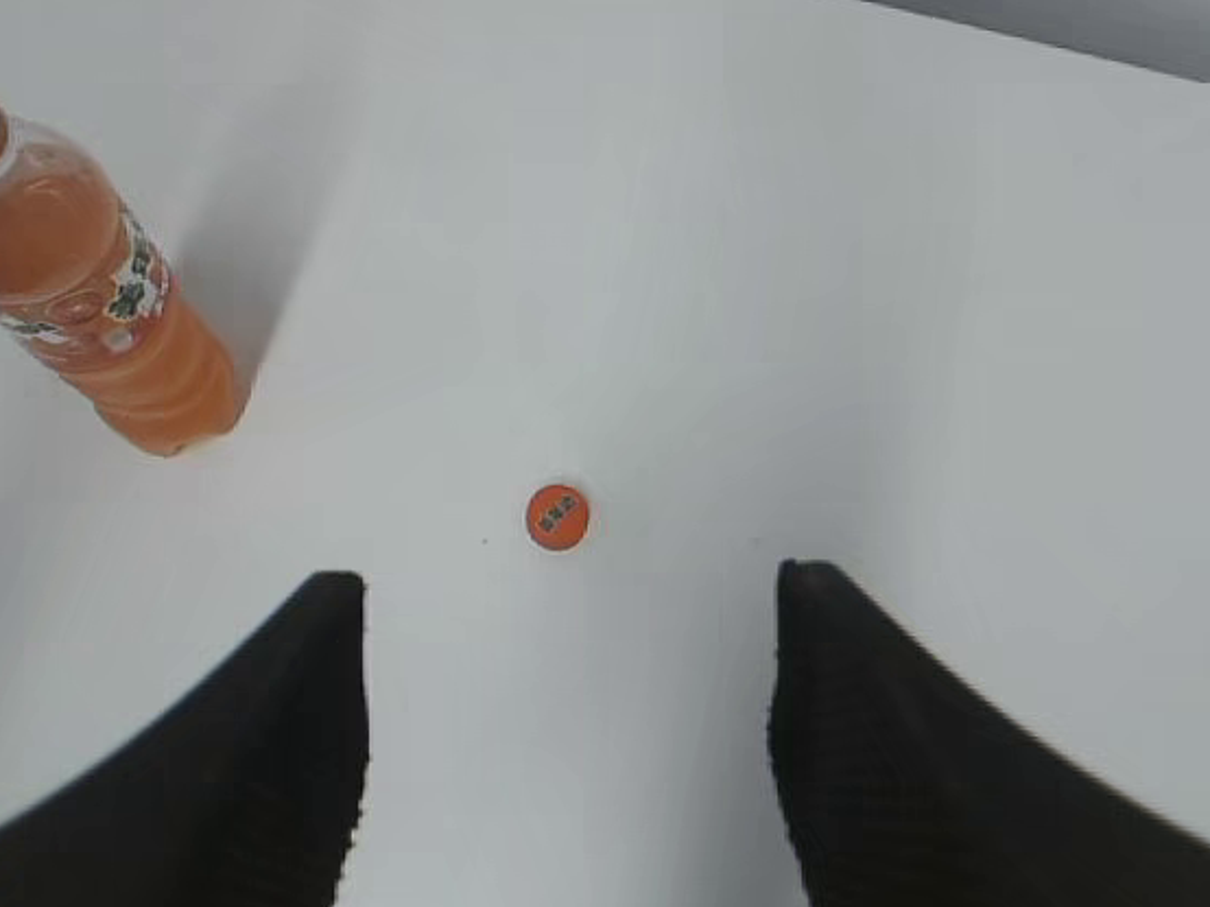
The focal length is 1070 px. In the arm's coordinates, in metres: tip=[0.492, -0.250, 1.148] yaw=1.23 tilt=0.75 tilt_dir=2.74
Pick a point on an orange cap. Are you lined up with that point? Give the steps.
Orange cap: pixel (555, 516)
Spot straight below the gripper: (513, 749)
Offset right in the image: about 0.019 m
Offset up in the image: about 0.102 m
Image right, in the arm's axes = (cos(yaw), sin(yaw)) = (cos(1.23), sin(1.23)) = (0.334, 0.942)
Image up, in the arm's axes = (-sin(yaw), cos(yaw)) = (-0.942, 0.334)
Move = offset right * image right + offset up * image up = 0.019 * (0.334, 0.942) + 0.102 * (-0.942, 0.334) = (-0.090, 0.052) m
Goal = tip + move = (0.492, -0.250) + (-0.090, 0.052) = (0.402, -0.198) m
Distance to move = sqrt((-0.090)^2 + 0.052^2) = 0.104 m
Lined up (within 0.02 m)? 0.104 >= 0.02, so no
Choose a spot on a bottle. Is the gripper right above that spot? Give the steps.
Bottle: pixel (22, 217)
Spot straight below the gripper: (513, 749)
Offset right in the image: about -0.155 m
Offset up in the image: about 0.153 m
Image right, in the arm's axes = (cos(yaw), sin(yaw)) = (cos(1.23), sin(1.23)) = (0.334, 0.942)
Image up, in the arm's axes = (-sin(yaw), cos(yaw)) = (-0.942, 0.334)
Move = offset right * image right + offset up * image up = -0.155 * (0.334, 0.942) + 0.153 * (-0.942, 0.334) = (-0.196, -0.095) m
Goal = tip + move = (0.492, -0.250) + (-0.196, -0.095) = (0.296, -0.345) m
Distance to move = sqrt((-0.196)^2 + (-0.095)^2) = 0.218 m
Lined up (within 0.02 m)? 0.218 >= 0.02, so no
